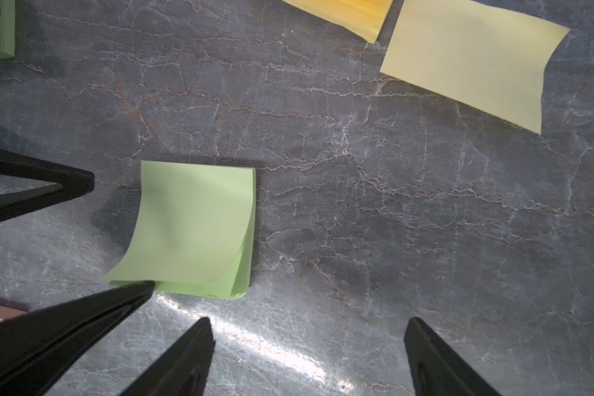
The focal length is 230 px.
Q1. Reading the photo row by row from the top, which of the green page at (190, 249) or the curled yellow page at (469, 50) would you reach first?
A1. the curled yellow page

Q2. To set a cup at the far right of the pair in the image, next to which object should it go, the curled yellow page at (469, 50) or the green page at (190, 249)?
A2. the curled yellow page

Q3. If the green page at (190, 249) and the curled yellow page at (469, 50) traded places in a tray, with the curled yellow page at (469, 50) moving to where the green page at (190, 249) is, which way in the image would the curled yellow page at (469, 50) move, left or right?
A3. left

